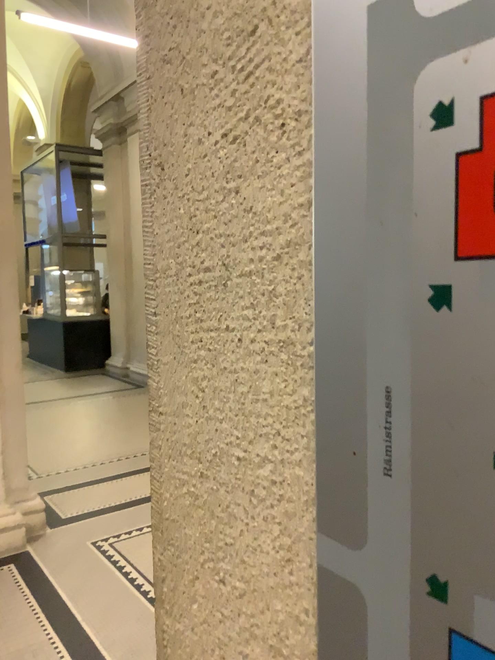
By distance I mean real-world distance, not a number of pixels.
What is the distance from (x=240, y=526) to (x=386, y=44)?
279 mm

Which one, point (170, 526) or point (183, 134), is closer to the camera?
point (183, 134)

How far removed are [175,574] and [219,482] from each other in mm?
119

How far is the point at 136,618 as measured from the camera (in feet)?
8.69

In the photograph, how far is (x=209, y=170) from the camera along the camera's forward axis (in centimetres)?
35

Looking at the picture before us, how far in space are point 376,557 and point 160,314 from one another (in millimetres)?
241

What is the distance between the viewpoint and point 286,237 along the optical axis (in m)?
0.29

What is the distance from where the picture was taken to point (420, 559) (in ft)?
0.72

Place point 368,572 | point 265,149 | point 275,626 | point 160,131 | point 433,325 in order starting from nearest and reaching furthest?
point 433,325
point 368,572
point 265,149
point 275,626
point 160,131

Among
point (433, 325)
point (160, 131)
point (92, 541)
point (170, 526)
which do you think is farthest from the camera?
point (92, 541)

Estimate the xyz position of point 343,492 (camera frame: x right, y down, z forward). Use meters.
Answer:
(0.04, 0.08, 0.25)

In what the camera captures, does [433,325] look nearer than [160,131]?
Yes

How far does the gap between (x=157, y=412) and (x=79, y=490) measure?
4170mm

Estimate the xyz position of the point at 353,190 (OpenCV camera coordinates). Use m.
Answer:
(0.05, -0.06, 0.24)

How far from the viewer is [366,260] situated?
9.2 inches

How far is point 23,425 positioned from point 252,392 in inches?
148

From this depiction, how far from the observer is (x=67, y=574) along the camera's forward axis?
121 inches

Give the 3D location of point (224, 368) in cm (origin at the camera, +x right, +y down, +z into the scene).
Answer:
(-1, 3, 35)

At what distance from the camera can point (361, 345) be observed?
0.77 feet

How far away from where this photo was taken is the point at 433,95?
200 mm

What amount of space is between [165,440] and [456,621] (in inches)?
10.0

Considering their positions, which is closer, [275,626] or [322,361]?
[322,361]

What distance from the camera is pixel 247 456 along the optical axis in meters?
0.34
